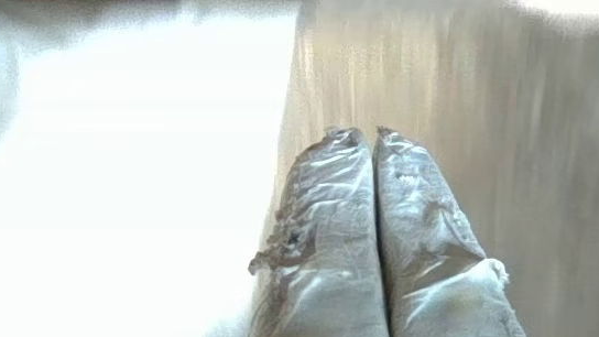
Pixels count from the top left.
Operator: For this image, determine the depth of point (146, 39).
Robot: Approximately 22.3 inches
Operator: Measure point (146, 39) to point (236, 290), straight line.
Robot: Approximately 12.8 inches
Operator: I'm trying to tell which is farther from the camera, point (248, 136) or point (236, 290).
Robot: Point (236, 290)
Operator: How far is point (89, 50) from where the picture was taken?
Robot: Approximately 21.7 inches
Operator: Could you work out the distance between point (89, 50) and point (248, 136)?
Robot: Approximately 6.8 inches
